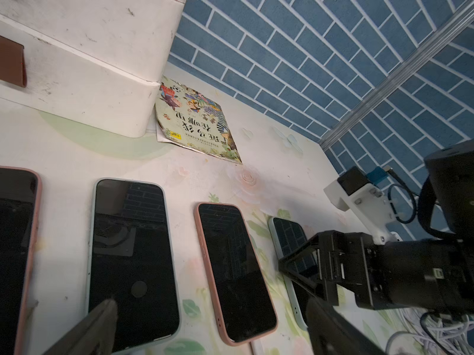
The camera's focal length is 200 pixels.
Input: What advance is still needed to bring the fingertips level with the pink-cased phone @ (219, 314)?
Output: Still 5.8 centimeters.
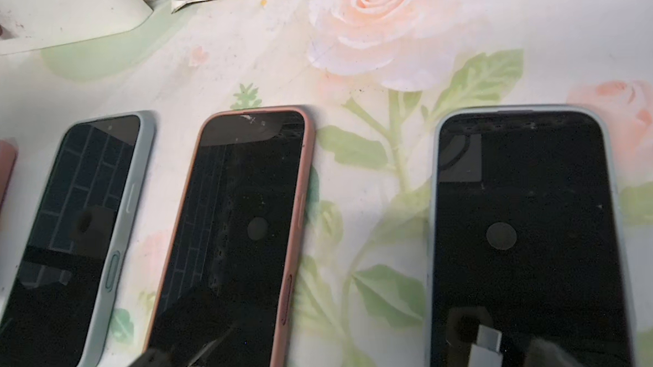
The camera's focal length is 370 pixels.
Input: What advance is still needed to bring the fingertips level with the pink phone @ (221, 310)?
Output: Still 6.9 centimeters.
